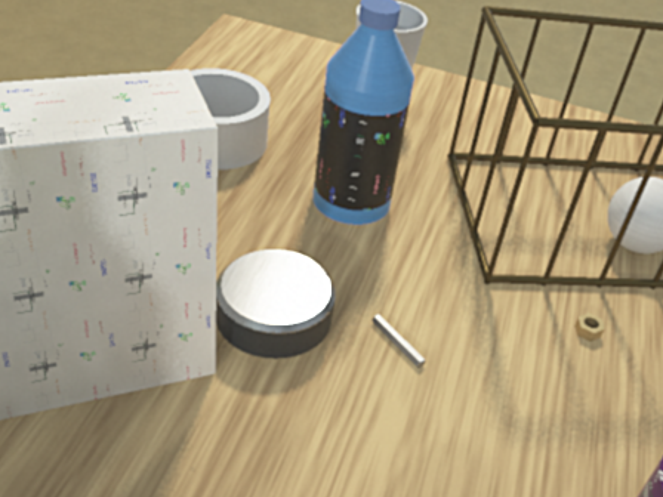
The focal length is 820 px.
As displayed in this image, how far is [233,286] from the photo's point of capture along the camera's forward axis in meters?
0.579

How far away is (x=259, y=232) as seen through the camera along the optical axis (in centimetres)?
68.1

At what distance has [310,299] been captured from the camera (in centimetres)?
57.7

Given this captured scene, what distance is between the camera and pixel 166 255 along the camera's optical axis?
0.479 m

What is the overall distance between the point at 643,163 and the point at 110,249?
569 millimetres

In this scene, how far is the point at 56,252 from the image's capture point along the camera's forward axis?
0.450 metres

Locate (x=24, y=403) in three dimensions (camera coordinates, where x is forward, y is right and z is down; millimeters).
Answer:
(515, -189, 96)

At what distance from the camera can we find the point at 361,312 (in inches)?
24.47

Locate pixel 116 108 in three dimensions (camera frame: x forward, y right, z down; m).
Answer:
(0.437, -0.112, -0.073)

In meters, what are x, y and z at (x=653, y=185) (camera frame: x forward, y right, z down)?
(0.679, 0.273, -0.053)

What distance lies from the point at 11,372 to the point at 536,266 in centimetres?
41.4

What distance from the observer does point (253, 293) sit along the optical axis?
0.576 m

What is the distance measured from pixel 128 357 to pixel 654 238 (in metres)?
0.437

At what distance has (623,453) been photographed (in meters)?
0.543

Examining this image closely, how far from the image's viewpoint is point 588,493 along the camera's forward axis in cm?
51.5
